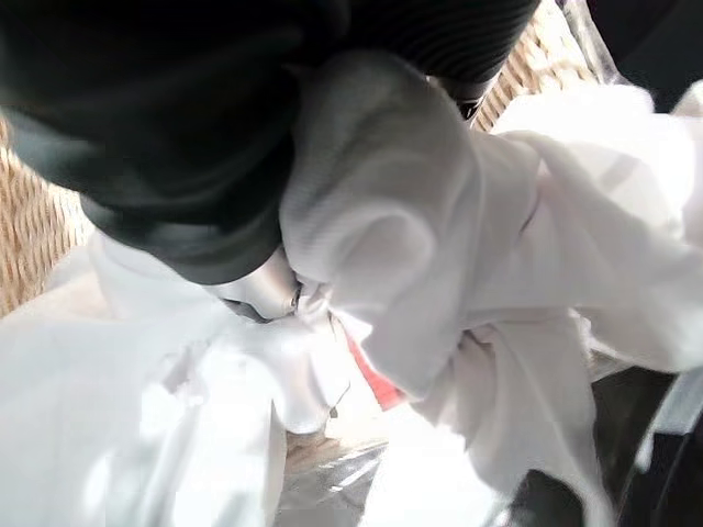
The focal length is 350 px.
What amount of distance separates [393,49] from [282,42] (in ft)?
0.099

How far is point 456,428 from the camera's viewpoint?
4.00 inches

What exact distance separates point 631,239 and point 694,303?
23mm

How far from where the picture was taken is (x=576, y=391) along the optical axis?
0.315ft

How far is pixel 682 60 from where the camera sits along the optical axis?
0.498 feet

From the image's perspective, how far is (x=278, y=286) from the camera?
8.2 cm

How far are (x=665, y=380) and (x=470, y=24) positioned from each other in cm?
12.4

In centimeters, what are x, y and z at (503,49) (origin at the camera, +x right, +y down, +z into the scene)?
(3.5, -4.8, 7.3)

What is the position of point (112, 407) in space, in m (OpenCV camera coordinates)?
(-0.083, 0.048, 0.130)

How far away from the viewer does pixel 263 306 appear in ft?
0.298

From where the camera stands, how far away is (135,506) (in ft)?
0.393

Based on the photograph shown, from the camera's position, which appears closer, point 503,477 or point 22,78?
point 22,78

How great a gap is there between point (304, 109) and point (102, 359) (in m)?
0.124

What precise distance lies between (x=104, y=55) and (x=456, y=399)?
0.344 feet

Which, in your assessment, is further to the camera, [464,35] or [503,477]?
[503,477]

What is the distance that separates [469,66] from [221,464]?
12.9cm

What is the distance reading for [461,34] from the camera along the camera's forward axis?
67mm

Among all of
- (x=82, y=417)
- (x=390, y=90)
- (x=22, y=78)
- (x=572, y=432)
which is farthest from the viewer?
(x=82, y=417)

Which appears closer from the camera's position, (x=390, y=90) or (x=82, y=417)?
(x=390, y=90)

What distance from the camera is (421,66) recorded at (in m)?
0.073

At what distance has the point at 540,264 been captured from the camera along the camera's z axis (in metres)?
0.088

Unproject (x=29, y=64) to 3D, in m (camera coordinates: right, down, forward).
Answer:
(-0.033, -0.023, 0.037)

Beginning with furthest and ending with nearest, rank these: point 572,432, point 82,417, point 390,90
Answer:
1. point 82,417
2. point 572,432
3. point 390,90
